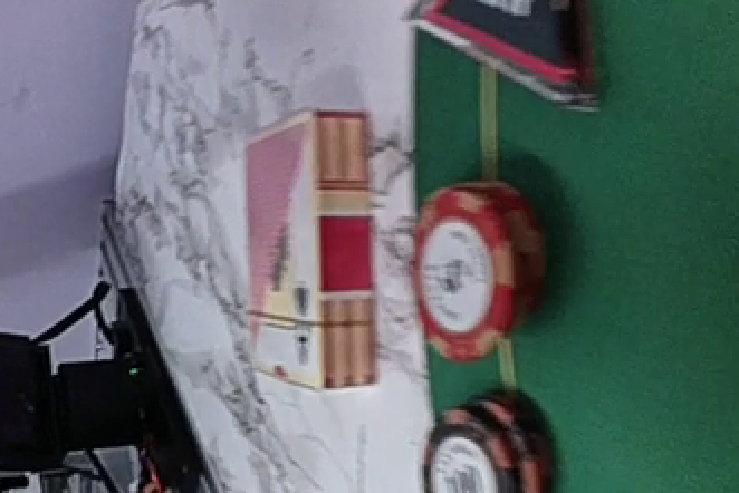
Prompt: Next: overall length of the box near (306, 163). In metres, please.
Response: 0.089 metres

